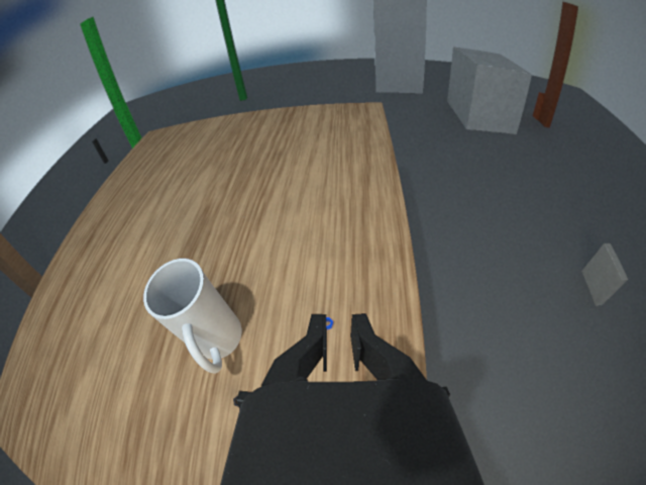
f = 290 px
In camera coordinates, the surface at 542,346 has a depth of 96.6 cm.
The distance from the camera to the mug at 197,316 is 24.5 cm.
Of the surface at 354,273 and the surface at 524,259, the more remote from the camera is the surface at 524,259.
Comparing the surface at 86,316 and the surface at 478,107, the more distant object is the surface at 478,107.
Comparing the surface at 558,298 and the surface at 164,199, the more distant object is the surface at 558,298.
